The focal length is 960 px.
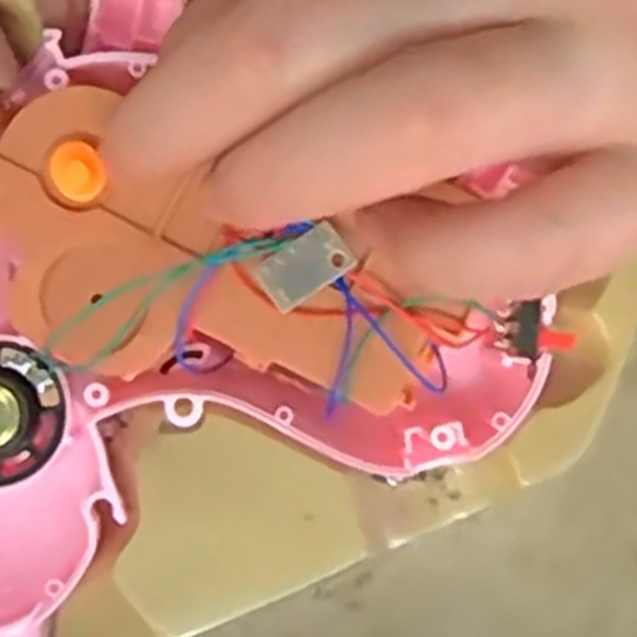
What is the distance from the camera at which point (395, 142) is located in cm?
11.8

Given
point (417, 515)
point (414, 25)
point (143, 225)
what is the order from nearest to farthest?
point (414, 25), point (143, 225), point (417, 515)

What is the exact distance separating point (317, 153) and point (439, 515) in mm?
98

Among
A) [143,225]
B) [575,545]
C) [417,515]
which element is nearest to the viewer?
[143,225]

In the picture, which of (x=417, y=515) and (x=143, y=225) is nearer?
(x=143, y=225)

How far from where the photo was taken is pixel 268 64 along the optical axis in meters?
0.125

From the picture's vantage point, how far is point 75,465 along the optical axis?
197 millimetres

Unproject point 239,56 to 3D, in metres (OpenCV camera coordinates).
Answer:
(-0.010, -0.035, 0.125)

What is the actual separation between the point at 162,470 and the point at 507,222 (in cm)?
9.1

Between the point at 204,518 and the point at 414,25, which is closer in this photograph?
the point at 414,25

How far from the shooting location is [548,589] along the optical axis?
237 mm

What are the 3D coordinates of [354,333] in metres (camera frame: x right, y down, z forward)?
(0.006, 0.003, 0.170)

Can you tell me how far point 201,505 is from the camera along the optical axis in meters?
0.185

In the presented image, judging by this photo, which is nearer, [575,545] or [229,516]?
[229,516]

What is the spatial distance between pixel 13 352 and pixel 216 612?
65mm

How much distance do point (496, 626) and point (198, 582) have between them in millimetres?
87

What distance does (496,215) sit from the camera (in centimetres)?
12.9

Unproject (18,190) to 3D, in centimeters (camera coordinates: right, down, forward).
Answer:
(-5.5, -2.3, 17.4)

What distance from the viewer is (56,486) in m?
0.198

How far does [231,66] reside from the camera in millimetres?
126

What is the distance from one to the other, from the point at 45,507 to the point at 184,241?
6.7 cm

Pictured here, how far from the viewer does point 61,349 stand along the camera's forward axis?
178 millimetres
